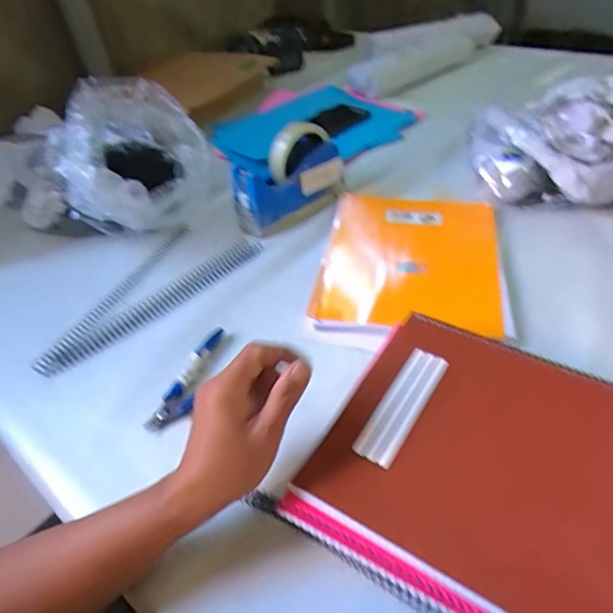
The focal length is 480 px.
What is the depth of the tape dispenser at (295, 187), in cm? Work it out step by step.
Opposite edges: (237, 218), (336, 147)
Actual span ≈ 16.2 cm
Span in the image = √((336 - 237)² + (218 - 147)²) = 122 px
Distance = focal length · actual span / span in the image = 480 · 16.2 / 122 = 63.7 cm
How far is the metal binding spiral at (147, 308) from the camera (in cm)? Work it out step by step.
Opposite edges: (36, 372), (261, 244)
Actual span ≈ 30.1 cm
Span in the image = √((261 - 36)² + (372 - 244)²) = 259 px
Distance = focal length · actual span / span in the image = 480 · 30.1 / 259 = 55.8 cm
